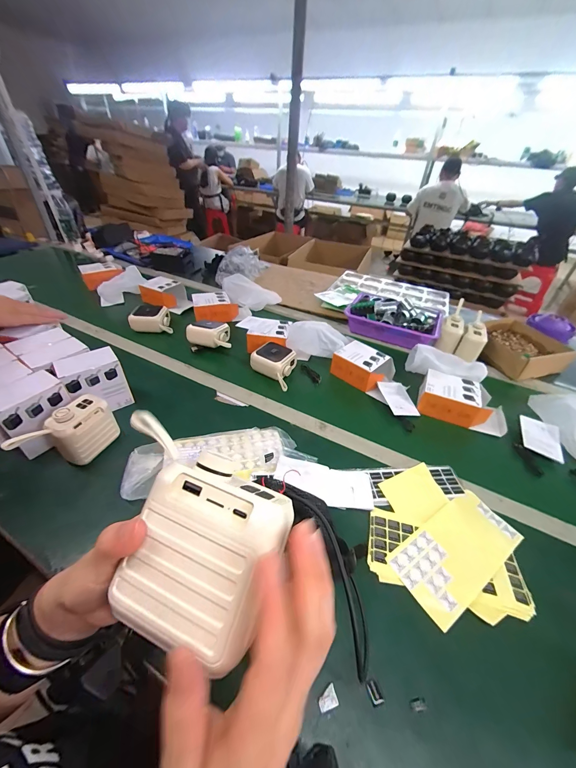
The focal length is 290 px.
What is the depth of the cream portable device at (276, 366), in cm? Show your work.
Edge pixels: (266, 343), (286, 391)
Physical size: about 13.4 cm
Apparent size = sqrt((286 - 266)^2 + (391 - 343)^2) = 52 px
Depth = focal length * physical size / apparent size = 290 * 13.4 / 52 = 74.7 cm
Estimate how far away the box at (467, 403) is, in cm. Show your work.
Edge pixels: (419, 391), (504, 416)
Physical size: about 19.9 cm
Apparent size = sqrt((504 - 419)^2 + (416 - 391)^2) = 89 px
Depth = focal length * physical size / apparent size = 290 * 19.9 / 89 = 64.8 cm
